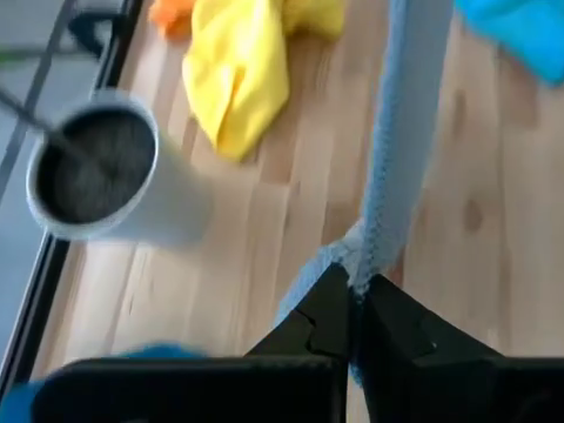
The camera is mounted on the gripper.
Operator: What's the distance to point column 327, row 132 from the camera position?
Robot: 44.2 centimeters
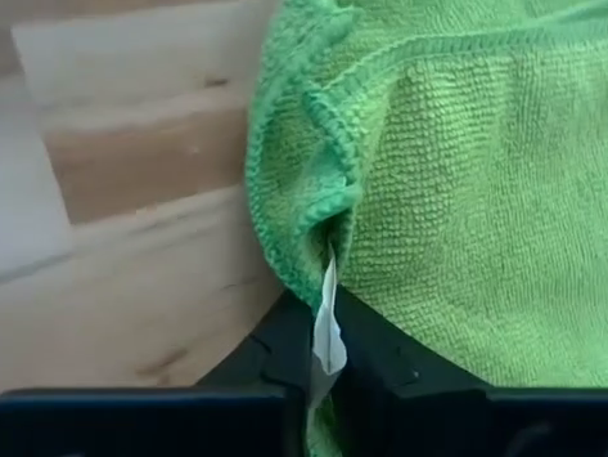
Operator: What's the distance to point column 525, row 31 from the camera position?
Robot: 12.6 centimeters
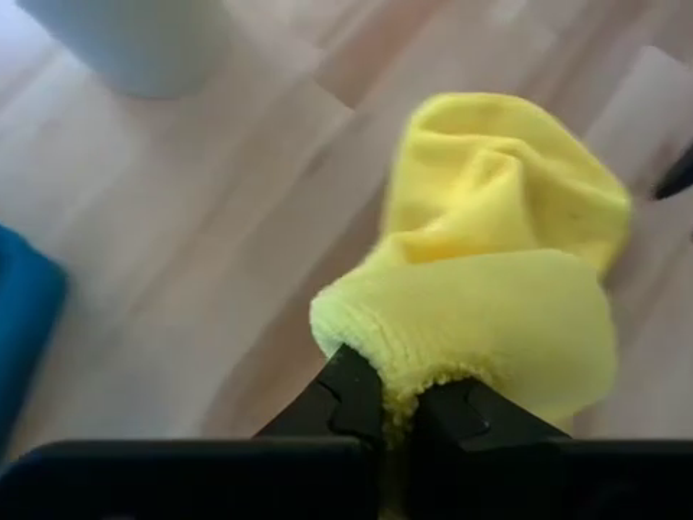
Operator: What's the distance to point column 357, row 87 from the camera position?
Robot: 31.2 centimeters
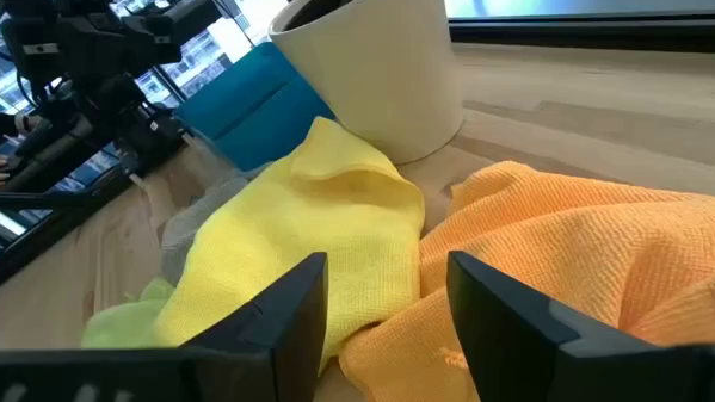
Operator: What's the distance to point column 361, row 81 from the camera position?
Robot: 27.3 centimeters
